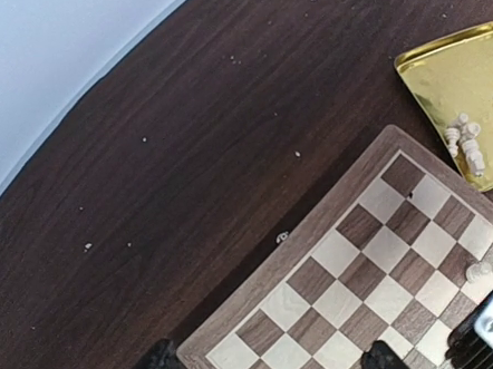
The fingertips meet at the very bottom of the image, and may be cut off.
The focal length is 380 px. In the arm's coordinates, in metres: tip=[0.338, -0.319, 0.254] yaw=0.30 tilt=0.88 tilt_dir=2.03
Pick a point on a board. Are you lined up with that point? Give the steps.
Board: pixel (371, 266)
Where the gripper would land if it went straight down: (319, 341)
Gap right in the image ≈ 0.046 m
Gap up in the image ≈ 0.059 m
Image right, in the arm's axes = (cos(yaw), sin(yaw)) = (cos(0.30), sin(0.30)) = (0.955, 0.296)
Image up, in the arm's axes = (-sin(yaw), cos(yaw)) = (-0.296, 0.955)
Move = gap right × image right + gap up × image up = 0.046 × (0.955, 0.296) + 0.059 × (-0.296, 0.955) = (0.026, 0.070) m
New position = tip + move = (0.338, -0.319) + (0.026, 0.070) = (0.364, -0.249) m
Length of the move = √(0.026² + 0.070²) = 0.075 m
Lined up (within 0.02 m)? 0.075 ≥ 0.02, so no
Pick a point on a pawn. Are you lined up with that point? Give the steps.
Pawn: pixel (475, 271)
Where the gripper would land if it went straight down: (319, 341)
Gap right in the image ≈ 0.137 m
Gap up in the image ≈ 0.047 m
Image right, in the arm's axes = (cos(yaw), sin(yaw)) = (cos(0.30), sin(0.30)) = (0.955, 0.296)
Image up, in the arm's axes = (-sin(yaw), cos(yaw)) = (-0.296, 0.955)
Move = gap right × image right + gap up × image up = 0.137 × (0.955, 0.296) + 0.047 × (-0.296, 0.955) = (0.117, 0.085) m
New position = tip + move = (0.338, -0.319) + (0.117, 0.085) = (0.455, -0.234) m
Length of the move = √(0.117² + 0.085²) = 0.145 m
Lined up (within 0.02 m)? 0.145 ≥ 0.02, so no
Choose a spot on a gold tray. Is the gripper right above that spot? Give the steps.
Gold tray: pixel (453, 74)
Where the gripper would land if it went straight down: (319, 341)
Gap right in the image ≈ 0.165 m
Gap up in the image ≈ 0.265 m
Image right, in the arm's axes = (cos(yaw), sin(yaw)) = (cos(0.30), sin(0.30)) = (0.955, 0.296)
Image up, in the arm's axes = (-sin(yaw), cos(yaw)) = (-0.296, 0.955)
Move = gap right × image right + gap up × image up = 0.165 × (0.955, 0.296) + 0.265 × (-0.296, 0.955) = (0.079, 0.302) m
New position = tip + move = (0.338, -0.319) + (0.079, 0.302) = (0.417, -0.017) m
Length of the move = √(0.079² + 0.302²) = 0.312 m
Lined up (within 0.02 m)? 0.312 ≥ 0.02, so no
